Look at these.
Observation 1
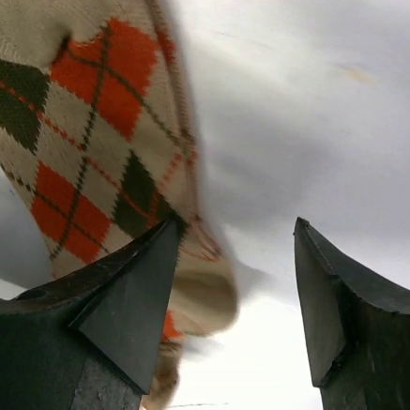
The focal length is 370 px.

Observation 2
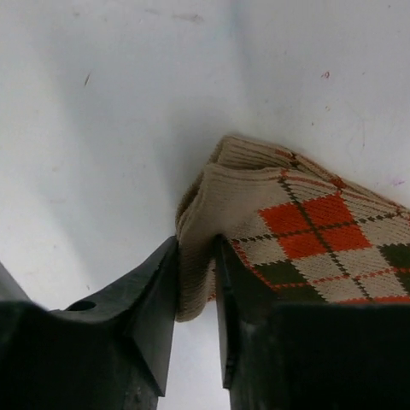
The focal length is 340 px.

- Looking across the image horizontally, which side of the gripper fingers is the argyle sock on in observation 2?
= right
